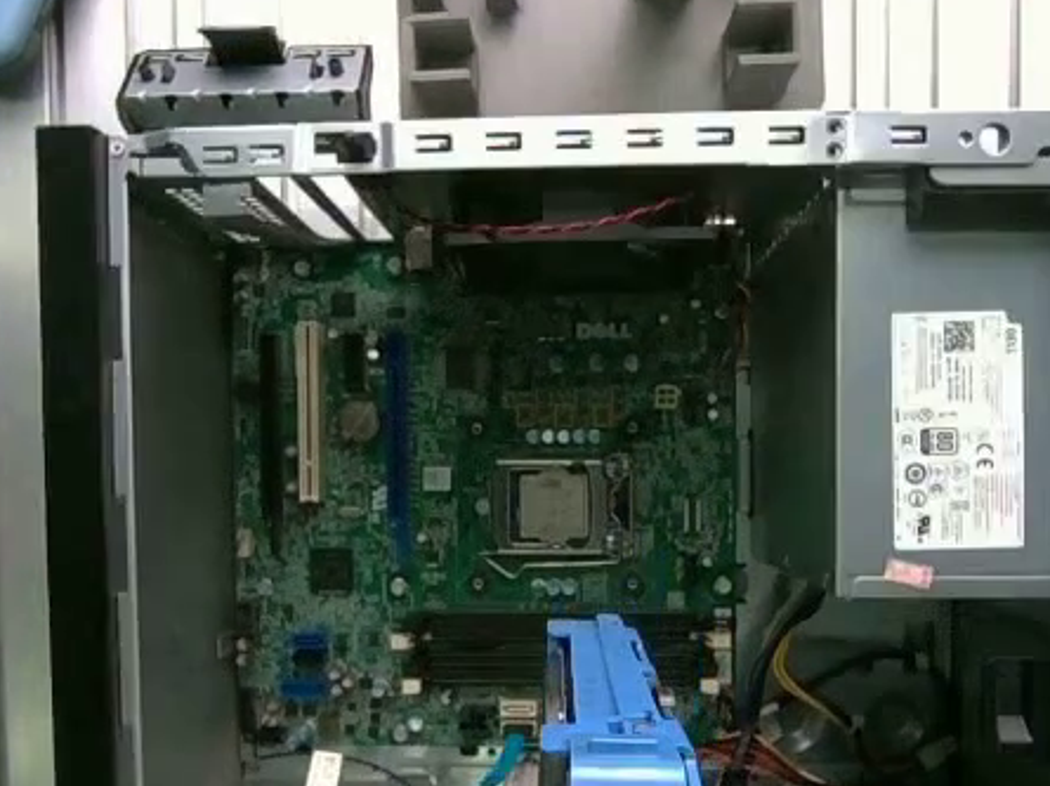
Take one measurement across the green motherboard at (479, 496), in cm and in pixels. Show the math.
Real size ≈ 24.4 cm
Edge pixels: (237, 499), (735, 494)
Size in the image = √((735 − 237)² + (499 − 494)²) = 498 px
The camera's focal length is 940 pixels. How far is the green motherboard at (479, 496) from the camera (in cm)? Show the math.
Distance from the camera = focal length × real size / size in the image = 940 × 24.4 / 498 = 46.1 cm
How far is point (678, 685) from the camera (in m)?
0.452
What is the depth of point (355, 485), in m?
0.457
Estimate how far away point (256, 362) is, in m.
0.455
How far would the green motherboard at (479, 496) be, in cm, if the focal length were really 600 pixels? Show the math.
Distance from the camera = focal length × real size / size in the image = 600 × 24.4 / 498 = 29.4 cm
